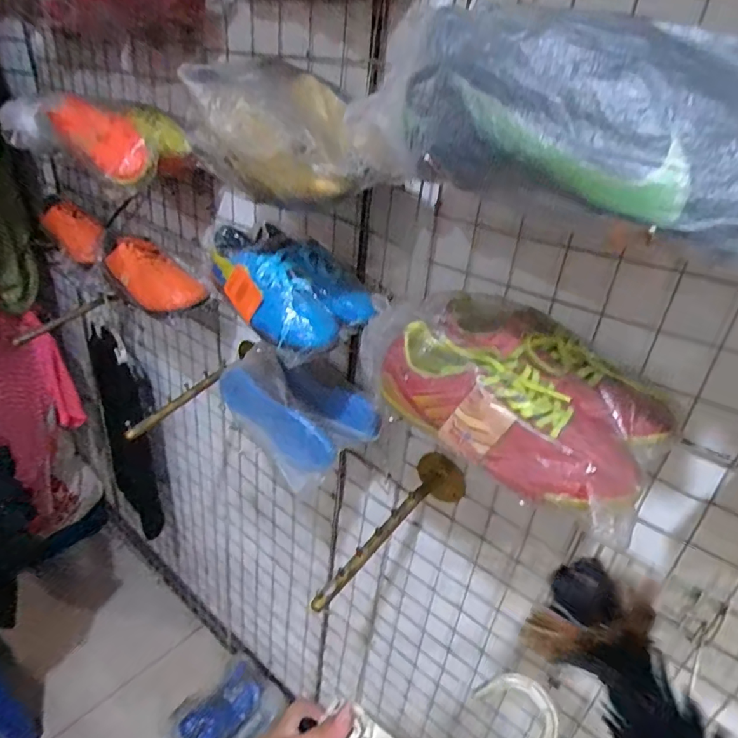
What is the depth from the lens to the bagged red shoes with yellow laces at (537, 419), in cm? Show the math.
Edges: (370, 322), (641, 491)
Actual size parallel to the image plane ≈ 27.2 cm
Size in the image = √((641 − 370)² + (491 − 322)²) = 319 px
Focal length ≈ 480 px
Distance from the camera = focal length × actual size / size in the image = 480 × 27.2 / 319 = 40.9 cm
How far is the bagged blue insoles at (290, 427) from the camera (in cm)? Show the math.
Edges: (238, 359), (328, 472)
Actual size parallel to the image plane ≈ 19.4 cm
Size in the image = √((328 − 238)² + (472 − 359)²) = 144 px
Distance from the camera = focal length × actual size / size in the image = 480 × 19.4 / 144 = 64.7 cm
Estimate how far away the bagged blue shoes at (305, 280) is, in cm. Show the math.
Edges: (214, 221), (348, 339)
Actual size parallel to the image plane ≈ 20.5 cm
Size in the image = √((348 − 214)² + (339 − 221)²) = 179 px
Distance from the camera = focal length × actual size / size in the image = 480 × 20.5 / 179 = 55.0 cm
